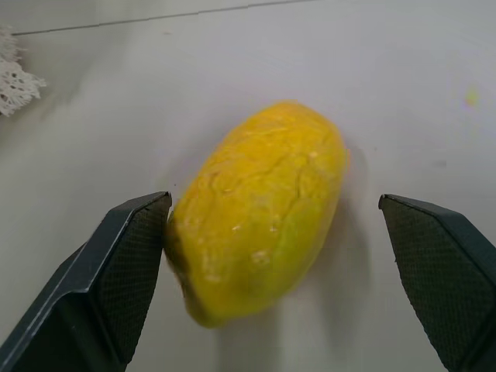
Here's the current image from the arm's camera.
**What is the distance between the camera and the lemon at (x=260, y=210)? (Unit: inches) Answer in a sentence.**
In this image, the depth of the lemon at (x=260, y=210) is roughly 3.0 in.

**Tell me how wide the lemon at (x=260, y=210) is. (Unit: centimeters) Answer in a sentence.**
The breadth of the lemon at (x=260, y=210) is about 4.2 cm.

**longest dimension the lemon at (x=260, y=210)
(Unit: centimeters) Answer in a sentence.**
From one end to the other, the lemon at (x=260, y=210) is roughly 7.5 cm.

